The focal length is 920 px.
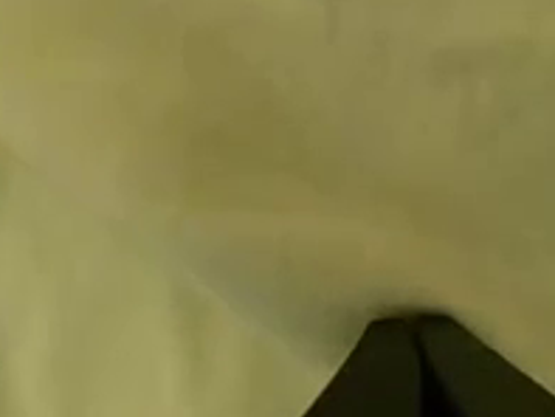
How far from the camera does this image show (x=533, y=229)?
112mm

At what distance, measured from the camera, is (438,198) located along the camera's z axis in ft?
0.371

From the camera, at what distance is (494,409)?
78 mm

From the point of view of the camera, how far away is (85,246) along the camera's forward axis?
12.8 cm

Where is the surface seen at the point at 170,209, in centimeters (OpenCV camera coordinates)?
(-1.4, 0.0, 12.0)

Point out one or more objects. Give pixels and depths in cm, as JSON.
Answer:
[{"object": "cloth", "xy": [376, 269], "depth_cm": 11.6}, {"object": "shirt", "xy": [401, 142], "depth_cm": 11.2}]

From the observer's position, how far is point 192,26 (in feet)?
0.377

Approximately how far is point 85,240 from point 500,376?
0.210 ft

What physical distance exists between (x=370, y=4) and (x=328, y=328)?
42mm

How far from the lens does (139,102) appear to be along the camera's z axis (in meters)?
0.118

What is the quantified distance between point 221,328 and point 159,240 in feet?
0.049

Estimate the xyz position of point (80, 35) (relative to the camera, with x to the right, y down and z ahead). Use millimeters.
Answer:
(-25, -22, 118)

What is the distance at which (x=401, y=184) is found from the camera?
11.3cm

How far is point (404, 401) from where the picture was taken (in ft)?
0.266

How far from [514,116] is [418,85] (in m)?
0.012
